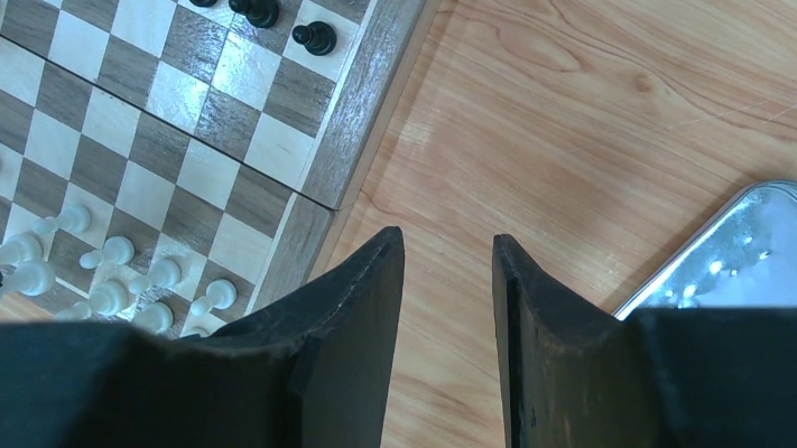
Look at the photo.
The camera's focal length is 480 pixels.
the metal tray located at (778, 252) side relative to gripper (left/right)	Right
